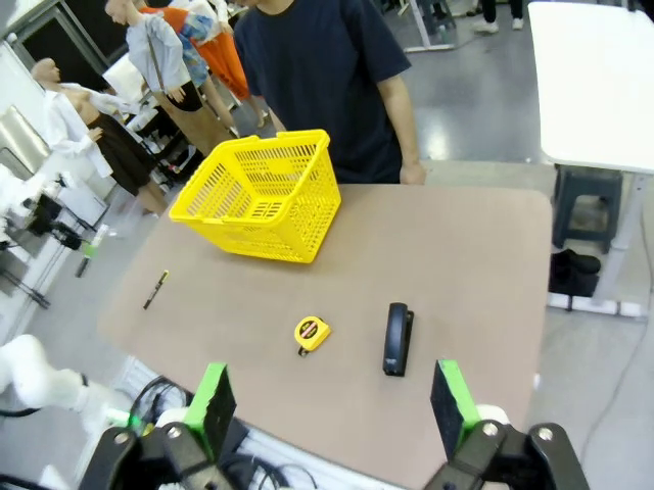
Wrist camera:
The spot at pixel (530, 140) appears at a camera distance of 195.8cm.
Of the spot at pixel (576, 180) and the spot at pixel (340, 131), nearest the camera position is the spot at pixel (340, 131).
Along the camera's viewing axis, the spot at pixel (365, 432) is 54.7cm out.
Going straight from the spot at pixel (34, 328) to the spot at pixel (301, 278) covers 390.6cm.
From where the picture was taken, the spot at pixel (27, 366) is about 64.0cm away.
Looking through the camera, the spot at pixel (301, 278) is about 79.1cm away.
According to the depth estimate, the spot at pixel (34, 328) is 304.9cm from the camera.
